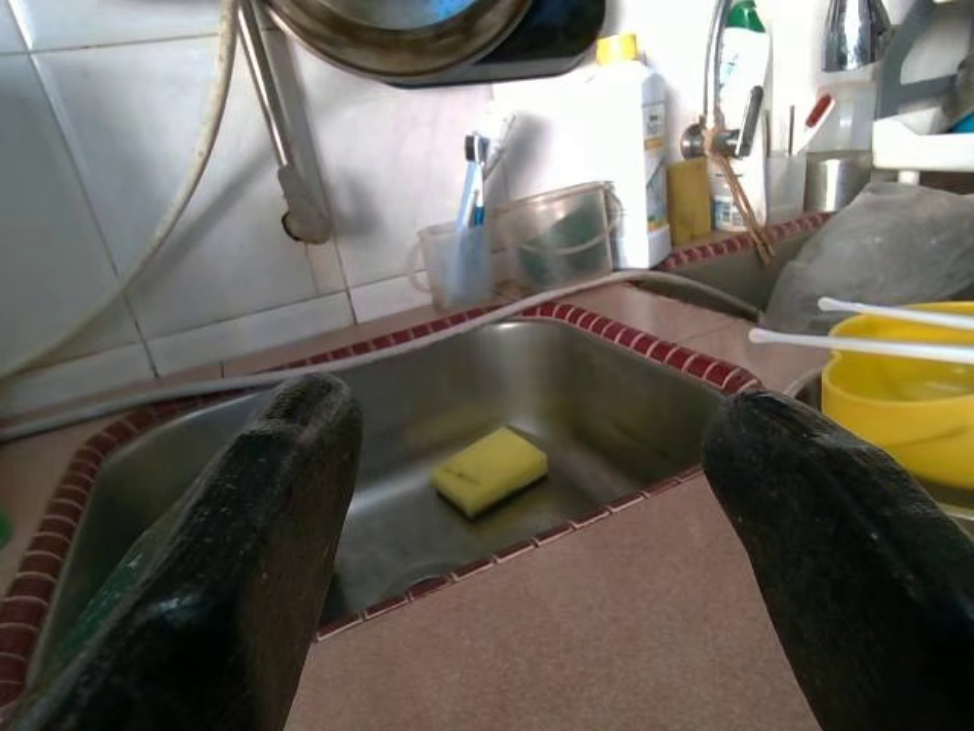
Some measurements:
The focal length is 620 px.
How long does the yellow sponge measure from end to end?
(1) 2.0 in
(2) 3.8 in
2

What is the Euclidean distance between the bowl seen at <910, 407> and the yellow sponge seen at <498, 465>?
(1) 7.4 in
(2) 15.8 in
2

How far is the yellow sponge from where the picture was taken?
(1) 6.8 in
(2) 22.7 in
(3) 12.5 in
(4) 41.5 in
2

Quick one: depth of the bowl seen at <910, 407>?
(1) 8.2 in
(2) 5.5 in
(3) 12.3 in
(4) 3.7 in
1

